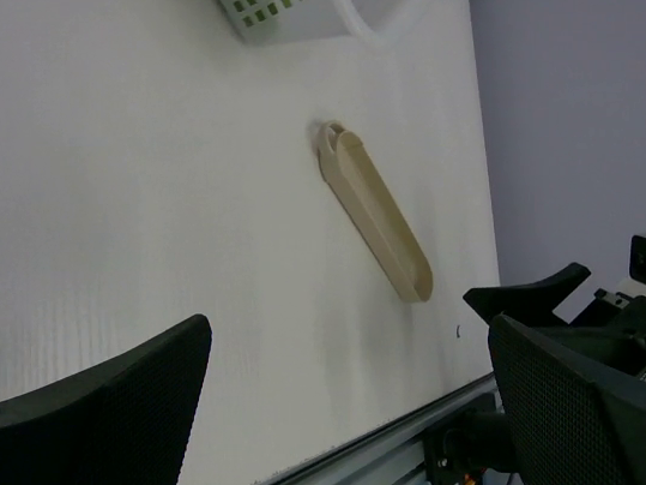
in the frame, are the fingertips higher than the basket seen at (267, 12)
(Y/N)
N

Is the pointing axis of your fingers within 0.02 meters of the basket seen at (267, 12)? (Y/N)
N

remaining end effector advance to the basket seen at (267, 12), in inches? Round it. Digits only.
9

